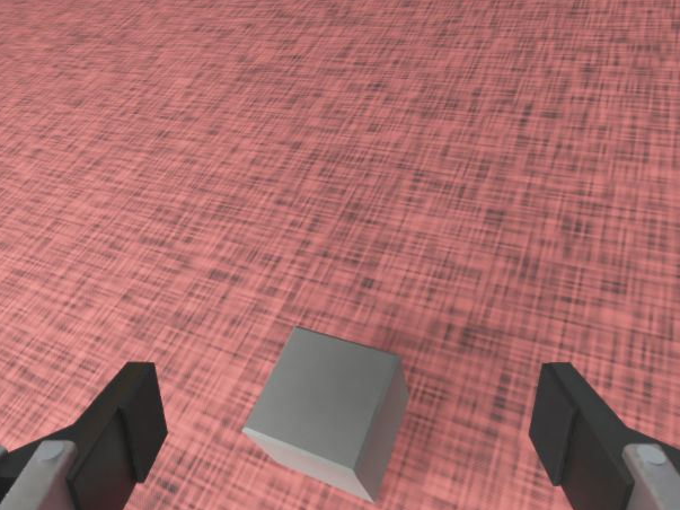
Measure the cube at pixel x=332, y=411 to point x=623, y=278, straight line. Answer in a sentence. A string stretched from the cube at pixel x=332, y=411 to point x=623, y=278 would measure 135 millimeters.
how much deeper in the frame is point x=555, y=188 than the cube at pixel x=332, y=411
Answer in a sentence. The depth offset of point x=555, y=188 relative to the cube at pixel x=332, y=411 is 87 millimeters.
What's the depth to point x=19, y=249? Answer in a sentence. The range from the camera to point x=19, y=249 is 286 millimeters.
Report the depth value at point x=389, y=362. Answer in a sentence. In this image, the depth of point x=389, y=362 is roughly 149 millimeters.
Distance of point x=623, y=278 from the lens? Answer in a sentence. From the viewpoint of this photo, point x=623, y=278 is 194 millimeters away.
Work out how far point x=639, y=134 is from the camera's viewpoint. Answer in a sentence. The depth at point x=639, y=134 is 242 millimeters.
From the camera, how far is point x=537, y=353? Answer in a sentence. The range from the camera to point x=537, y=353 is 182 millimeters.
